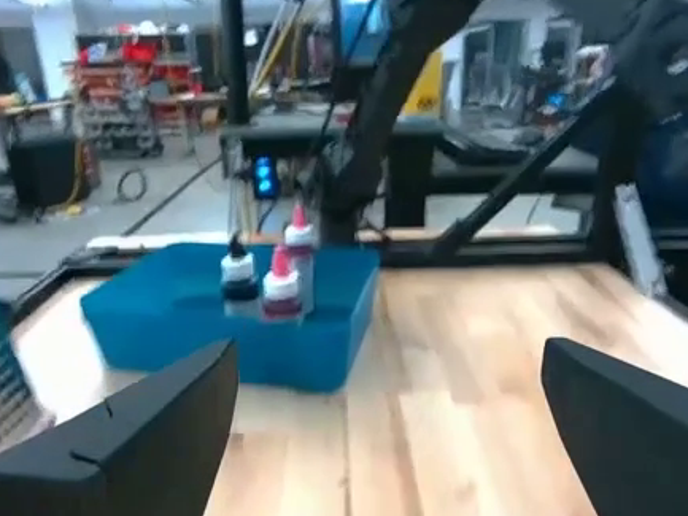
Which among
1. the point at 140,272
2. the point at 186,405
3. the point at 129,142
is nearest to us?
the point at 186,405

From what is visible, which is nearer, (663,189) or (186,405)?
(186,405)

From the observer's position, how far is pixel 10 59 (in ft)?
14.83

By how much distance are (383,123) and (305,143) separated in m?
0.48

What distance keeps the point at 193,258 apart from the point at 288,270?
0.798 feet

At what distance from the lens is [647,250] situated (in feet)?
2.05

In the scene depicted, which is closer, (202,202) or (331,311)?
(331,311)

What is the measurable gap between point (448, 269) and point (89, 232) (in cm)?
349.7

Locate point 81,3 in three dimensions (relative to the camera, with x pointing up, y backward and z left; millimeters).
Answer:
(2327, -4711, 2401)

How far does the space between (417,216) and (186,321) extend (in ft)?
2.31

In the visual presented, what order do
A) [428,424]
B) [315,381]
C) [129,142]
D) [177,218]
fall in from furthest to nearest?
[129,142], [177,218], [315,381], [428,424]

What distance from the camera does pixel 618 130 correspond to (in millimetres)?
638

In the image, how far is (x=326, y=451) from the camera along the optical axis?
1.203ft

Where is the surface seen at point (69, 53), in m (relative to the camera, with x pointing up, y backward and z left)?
(1.890, -4.743, 2.535)

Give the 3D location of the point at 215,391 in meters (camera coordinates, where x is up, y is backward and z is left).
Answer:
(-0.024, -0.091, 0.023)

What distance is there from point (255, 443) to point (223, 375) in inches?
12.04

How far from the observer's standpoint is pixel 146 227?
3.62 m

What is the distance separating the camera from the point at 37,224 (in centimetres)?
379.7

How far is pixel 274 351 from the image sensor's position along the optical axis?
0.42m

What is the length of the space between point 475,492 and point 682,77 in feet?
0.90

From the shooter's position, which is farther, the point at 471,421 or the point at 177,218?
the point at 177,218

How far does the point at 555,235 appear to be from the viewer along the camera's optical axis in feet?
2.42

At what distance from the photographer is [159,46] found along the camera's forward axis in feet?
16.10
